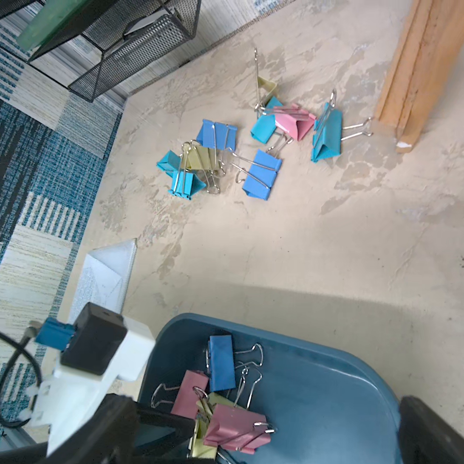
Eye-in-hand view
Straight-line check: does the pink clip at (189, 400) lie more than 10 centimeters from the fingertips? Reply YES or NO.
YES
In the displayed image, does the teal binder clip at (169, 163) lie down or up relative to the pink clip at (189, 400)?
up
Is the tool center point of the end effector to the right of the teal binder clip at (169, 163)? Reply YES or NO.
YES
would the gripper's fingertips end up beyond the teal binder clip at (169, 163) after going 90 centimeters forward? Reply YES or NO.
YES
